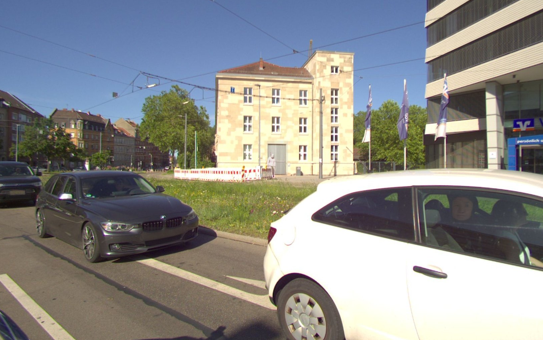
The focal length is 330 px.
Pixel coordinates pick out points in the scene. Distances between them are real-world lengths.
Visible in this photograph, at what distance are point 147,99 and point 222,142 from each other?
112ft

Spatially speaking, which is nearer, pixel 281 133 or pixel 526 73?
pixel 526 73

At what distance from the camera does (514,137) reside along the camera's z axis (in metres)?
26.6

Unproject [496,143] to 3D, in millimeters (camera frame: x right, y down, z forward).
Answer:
(18917, -2174, 27988)

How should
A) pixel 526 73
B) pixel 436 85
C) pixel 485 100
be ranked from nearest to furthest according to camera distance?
pixel 526 73
pixel 485 100
pixel 436 85

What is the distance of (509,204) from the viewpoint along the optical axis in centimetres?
239

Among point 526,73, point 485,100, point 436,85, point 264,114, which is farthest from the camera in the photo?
point 264,114

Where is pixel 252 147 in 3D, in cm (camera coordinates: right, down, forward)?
(-237, -273, 4199)

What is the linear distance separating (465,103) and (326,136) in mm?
15701

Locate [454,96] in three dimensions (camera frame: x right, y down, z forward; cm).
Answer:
(1794, -695, 3245)

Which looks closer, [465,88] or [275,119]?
[465,88]

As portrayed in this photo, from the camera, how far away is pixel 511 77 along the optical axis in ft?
87.2

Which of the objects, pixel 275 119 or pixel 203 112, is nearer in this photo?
pixel 275 119

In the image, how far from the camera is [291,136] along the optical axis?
4282 cm

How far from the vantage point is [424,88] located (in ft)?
113

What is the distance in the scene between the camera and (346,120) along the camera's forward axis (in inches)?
1674

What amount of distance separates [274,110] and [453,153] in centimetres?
2092

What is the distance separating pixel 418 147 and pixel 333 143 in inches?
1132

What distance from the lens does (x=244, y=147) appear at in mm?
42388

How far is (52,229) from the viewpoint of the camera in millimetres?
6914

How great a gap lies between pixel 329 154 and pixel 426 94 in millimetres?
13021

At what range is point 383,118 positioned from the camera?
69.9 metres

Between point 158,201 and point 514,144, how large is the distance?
29.9 m
